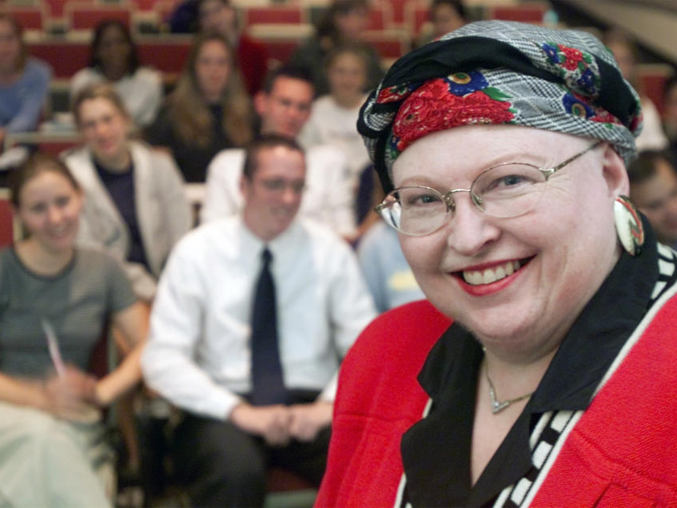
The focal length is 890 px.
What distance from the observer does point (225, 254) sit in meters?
2.41

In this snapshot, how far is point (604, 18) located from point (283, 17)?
2.92 metres

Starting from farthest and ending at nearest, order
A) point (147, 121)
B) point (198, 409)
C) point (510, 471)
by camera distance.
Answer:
point (147, 121) > point (198, 409) > point (510, 471)

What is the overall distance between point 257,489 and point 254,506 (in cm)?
4

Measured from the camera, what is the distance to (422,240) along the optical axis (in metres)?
0.90

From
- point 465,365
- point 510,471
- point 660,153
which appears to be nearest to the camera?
point 510,471

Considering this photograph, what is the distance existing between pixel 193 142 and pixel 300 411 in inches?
68.6

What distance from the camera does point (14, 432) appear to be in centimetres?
202

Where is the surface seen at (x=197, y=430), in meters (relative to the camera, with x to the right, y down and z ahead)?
(-0.36, 0.44, 2.25)

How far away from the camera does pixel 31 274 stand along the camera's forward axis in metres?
2.30

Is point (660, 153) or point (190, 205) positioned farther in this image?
point (190, 205)

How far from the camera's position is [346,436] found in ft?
3.44

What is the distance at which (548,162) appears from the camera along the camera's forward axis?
32.8 inches

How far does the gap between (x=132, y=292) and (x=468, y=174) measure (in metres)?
1.74

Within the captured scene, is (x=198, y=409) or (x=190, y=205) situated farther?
(x=190, y=205)

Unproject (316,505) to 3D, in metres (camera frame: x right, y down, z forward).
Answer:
(-0.03, 0.31, 1.09)

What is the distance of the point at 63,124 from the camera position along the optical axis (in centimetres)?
444

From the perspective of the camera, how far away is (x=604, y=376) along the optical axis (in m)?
0.82

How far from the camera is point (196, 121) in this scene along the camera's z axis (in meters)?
3.70

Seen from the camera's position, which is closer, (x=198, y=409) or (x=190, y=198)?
(x=198, y=409)

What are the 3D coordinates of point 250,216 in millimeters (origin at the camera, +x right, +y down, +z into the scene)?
(-245, -104, 2488)

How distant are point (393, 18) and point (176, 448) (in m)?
5.35

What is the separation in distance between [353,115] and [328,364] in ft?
5.91
